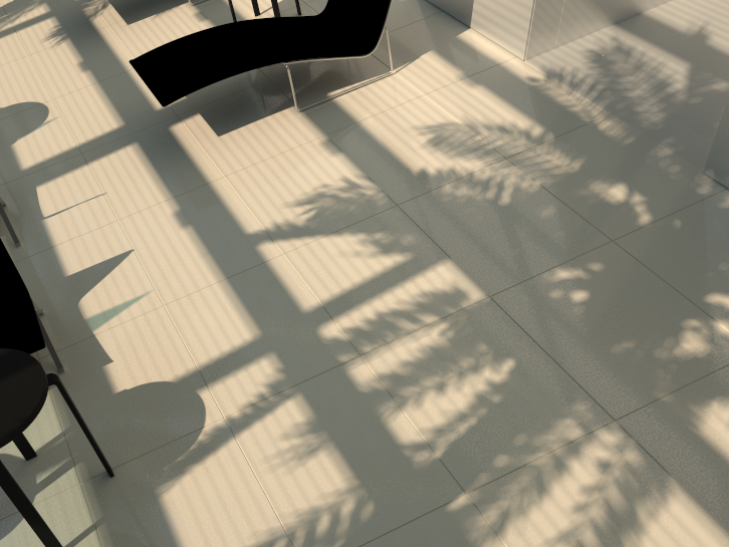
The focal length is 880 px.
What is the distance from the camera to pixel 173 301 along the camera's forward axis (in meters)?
5.47

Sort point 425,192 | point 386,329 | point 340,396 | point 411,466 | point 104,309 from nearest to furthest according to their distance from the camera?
point 411,466 < point 340,396 < point 386,329 < point 104,309 < point 425,192

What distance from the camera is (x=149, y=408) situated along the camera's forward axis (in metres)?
4.75

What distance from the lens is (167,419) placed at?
466 centimetres

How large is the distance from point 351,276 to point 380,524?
1.86 metres

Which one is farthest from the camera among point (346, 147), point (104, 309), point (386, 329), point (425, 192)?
point (346, 147)

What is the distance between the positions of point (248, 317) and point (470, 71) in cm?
297

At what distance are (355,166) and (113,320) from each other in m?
2.03

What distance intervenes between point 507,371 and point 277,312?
1449 mm

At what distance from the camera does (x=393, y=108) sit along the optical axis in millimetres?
6871

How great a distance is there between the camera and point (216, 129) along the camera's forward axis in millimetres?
7079

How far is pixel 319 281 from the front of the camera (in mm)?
5395

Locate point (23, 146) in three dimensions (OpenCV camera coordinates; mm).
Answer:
(-2803, -1031, 7417)

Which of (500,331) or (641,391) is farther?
(500,331)

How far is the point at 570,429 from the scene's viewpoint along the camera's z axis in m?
4.19

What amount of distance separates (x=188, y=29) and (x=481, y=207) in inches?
165

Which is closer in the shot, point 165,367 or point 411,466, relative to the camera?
point 411,466

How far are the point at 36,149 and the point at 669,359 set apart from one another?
5286 mm

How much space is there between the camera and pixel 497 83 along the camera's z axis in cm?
690

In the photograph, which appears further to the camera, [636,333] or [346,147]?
[346,147]

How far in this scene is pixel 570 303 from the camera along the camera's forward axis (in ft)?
16.0

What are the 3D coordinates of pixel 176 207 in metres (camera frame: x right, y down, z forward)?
(-1.32, -0.46, 6.31)

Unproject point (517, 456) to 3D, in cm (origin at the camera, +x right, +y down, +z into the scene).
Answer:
(73, 86, 411)
